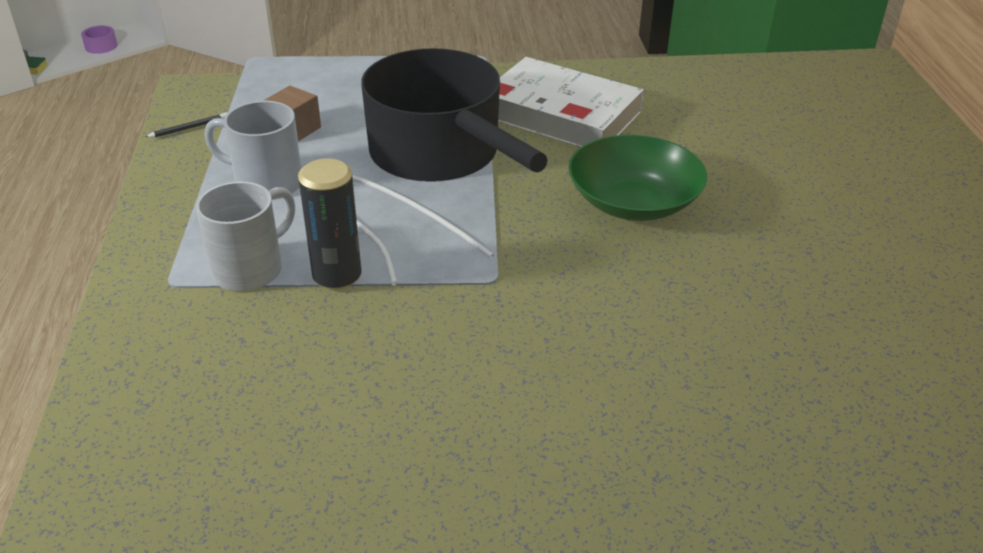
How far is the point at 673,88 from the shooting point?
138.3 cm

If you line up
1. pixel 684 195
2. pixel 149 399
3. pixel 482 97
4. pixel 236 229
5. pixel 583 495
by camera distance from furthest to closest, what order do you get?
1. pixel 482 97
2. pixel 684 195
3. pixel 236 229
4. pixel 149 399
5. pixel 583 495

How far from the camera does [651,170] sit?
1.196 metres

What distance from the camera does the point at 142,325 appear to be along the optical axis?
987mm

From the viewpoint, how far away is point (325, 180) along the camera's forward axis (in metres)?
0.949

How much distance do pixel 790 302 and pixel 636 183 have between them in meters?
0.256

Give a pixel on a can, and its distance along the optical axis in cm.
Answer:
[331,222], 97.1 cm

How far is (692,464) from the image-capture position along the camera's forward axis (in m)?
0.854

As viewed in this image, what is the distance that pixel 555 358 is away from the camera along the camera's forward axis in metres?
0.955

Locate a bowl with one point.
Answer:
(637, 176)

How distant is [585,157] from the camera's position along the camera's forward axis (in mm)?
1180

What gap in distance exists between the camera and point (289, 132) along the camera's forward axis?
1124 mm

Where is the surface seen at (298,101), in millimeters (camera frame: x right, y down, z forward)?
(-246, -223, 1242)

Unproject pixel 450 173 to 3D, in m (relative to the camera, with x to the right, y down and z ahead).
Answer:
(-0.050, -0.125, 1.186)

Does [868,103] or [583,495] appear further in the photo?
[868,103]

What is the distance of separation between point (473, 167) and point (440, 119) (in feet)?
0.293

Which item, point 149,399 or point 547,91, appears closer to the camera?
point 149,399

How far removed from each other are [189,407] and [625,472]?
40.3cm

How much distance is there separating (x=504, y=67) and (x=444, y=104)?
0.548ft
